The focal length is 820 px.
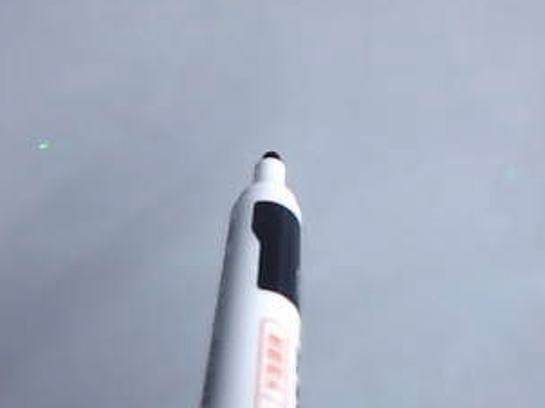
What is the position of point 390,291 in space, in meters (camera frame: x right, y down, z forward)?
(0.051, 0.038, 0.353)

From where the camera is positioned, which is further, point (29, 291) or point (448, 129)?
point (29, 291)

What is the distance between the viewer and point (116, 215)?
37.2cm

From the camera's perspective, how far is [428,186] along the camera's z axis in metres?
0.329

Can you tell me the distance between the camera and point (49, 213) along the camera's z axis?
0.381m

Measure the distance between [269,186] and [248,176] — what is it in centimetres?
18.3

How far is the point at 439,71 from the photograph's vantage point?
309mm

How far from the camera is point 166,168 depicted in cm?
35.6

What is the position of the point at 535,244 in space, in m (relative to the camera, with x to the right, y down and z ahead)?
(0.106, 0.016, 0.327)

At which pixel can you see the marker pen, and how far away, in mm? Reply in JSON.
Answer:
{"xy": [260, 356], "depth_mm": 123}

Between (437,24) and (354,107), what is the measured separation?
0.150ft

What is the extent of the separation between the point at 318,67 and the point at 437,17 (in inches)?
1.97

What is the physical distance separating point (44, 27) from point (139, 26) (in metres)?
0.042

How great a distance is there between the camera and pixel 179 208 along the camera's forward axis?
1.189 ft

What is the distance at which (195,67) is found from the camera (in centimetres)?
33.4

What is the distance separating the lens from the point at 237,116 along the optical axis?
33.8 cm

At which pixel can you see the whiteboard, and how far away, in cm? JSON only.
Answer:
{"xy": [535, 121], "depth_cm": 30.7}
